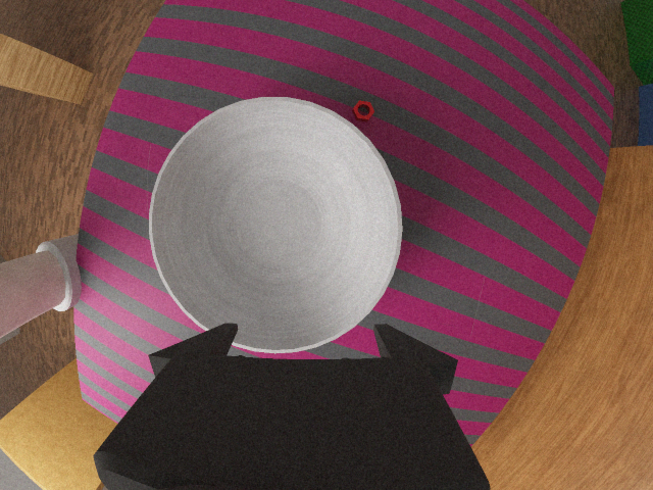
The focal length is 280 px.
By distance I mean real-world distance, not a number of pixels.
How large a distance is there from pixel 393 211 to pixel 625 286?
47.6cm

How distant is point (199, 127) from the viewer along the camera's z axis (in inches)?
6.63

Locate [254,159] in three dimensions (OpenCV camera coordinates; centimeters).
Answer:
(-5.9, -7.0, 21.8)

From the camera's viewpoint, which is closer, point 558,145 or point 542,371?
point 558,145

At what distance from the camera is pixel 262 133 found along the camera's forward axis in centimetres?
20.0

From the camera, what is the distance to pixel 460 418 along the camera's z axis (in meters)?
0.287

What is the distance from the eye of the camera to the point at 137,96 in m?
0.211

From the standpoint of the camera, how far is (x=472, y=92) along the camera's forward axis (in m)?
0.219

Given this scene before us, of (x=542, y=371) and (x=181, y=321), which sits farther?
(x=542, y=371)

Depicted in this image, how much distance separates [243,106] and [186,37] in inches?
5.78

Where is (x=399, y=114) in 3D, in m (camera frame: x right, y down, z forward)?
(0.065, -0.115, 0.223)

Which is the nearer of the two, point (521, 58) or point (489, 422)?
point (521, 58)

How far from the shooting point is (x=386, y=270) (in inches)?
7.62

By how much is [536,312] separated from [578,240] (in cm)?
10.8

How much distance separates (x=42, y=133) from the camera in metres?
0.876

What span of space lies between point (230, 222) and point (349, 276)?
0.112m

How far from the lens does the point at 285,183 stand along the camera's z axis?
22.8 centimetres
